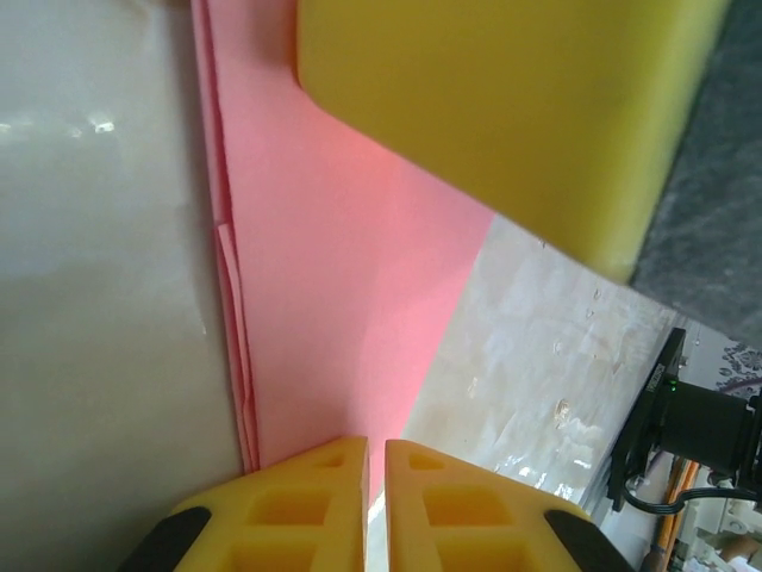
**Question:** Is the robot's tool lined up with the pink sheet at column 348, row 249, allowing 2 centimetres of error?
1. Yes 2. No
**Answer:** 2. No

**Question:** In this picture, how far from the camera is the pink sheet?
1. 8 centimetres 2. 6 centimetres
**Answer:** 1. 8 centimetres

